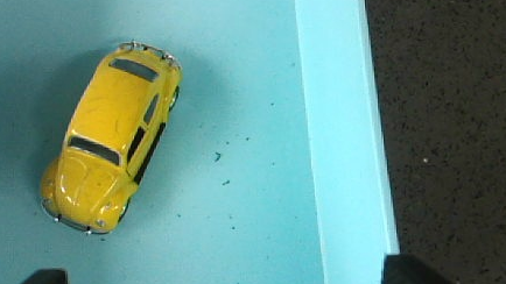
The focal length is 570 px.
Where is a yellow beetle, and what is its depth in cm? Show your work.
Pixel: (90, 184)
Endpoints: (69, 225), (155, 48)
Apparent span = sqrt((155 - 69)**2 + (225 - 48)**2) = 197 px
Actual span ~ 11.3 cm
Depth = focal length * actual span / apparent span = 570 * 11.3 / 197 = 32.7 cm
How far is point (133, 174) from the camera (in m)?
0.314
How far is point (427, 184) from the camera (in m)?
0.342
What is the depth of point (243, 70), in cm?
35.5
